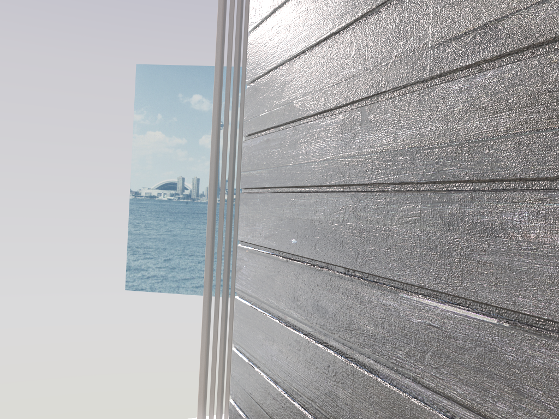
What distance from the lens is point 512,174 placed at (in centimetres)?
47

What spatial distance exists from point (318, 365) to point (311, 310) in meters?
0.09

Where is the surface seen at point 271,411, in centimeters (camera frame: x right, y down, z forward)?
(-2, 40, 95)

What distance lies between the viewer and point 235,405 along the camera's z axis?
115cm

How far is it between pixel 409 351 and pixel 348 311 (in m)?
0.14

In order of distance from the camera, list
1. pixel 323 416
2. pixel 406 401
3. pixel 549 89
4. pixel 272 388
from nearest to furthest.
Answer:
pixel 549 89, pixel 406 401, pixel 323 416, pixel 272 388

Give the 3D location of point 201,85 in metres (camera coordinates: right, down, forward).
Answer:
(-4.97, -7.94, 30.96)

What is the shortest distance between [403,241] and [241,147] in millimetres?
1107

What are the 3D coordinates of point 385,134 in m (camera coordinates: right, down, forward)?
(0.14, -0.10, 0.66)

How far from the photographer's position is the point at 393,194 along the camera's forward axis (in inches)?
25.0

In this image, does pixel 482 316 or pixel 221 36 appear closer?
pixel 482 316

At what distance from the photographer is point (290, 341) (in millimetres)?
891

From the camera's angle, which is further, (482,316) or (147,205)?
(147,205)

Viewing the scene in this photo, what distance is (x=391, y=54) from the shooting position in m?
0.65

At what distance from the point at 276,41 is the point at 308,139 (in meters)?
0.28

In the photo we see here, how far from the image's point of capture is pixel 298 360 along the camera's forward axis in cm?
86

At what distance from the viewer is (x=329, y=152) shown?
789 millimetres

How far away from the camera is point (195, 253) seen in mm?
31019

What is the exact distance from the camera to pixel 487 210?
495mm

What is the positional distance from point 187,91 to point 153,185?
6.45 metres

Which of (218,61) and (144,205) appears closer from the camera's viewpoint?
(218,61)

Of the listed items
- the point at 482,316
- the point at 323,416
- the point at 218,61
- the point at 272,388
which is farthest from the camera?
the point at 218,61

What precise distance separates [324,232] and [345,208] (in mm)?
72
